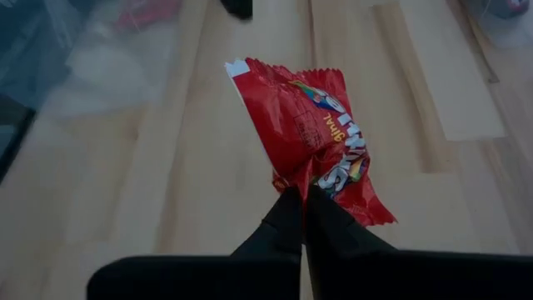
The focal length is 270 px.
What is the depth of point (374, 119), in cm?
22.9
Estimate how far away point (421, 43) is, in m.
0.257
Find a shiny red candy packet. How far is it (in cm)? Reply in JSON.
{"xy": [312, 133], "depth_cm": 9.7}
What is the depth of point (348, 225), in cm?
7.1
